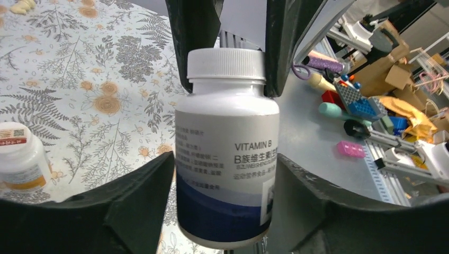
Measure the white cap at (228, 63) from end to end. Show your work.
Actual size ≈ 3.2 cm
Endpoints: (187, 63), (263, 64)
Apparent size = √((263 - 187)² + (64 - 63)²) = 76 px
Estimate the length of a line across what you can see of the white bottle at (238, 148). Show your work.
Actual size ≈ 4.4 cm
Endpoints: (176, 148), (276, 148)
Apparent size = 276 - 176 = 100 px
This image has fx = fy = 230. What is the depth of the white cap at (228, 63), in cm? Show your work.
Distance = focal length × actual size / apparent size = 230 × 3.2 / 76 = 9.7 cm
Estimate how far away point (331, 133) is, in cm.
69.1
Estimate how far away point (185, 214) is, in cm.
10.4
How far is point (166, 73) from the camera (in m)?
0.541
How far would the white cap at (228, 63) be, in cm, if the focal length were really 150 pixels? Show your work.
Distance = focal length × actual size / apparent size = 150 × 3.2 / 76 = 6.3 cm
